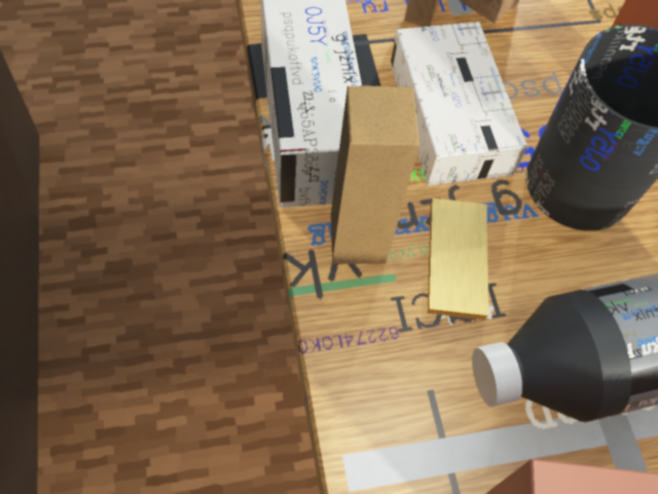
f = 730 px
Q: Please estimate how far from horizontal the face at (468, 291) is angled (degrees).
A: 0°.
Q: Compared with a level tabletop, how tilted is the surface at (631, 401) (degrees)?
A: 72°.
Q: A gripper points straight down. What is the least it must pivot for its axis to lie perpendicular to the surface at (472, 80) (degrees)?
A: 0°.
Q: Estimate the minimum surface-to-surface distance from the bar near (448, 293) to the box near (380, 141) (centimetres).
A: 2.6 cm.
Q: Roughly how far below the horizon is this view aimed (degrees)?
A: 61°.
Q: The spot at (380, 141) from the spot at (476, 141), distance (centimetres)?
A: 13.0 cm.
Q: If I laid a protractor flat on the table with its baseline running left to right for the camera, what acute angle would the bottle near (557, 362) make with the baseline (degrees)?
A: 14°.
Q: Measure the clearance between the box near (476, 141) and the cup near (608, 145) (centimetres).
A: 0.7 cm.
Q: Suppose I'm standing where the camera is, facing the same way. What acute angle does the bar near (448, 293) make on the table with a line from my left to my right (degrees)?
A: 85°.
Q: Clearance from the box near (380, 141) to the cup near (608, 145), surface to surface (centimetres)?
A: 9.5 cm.
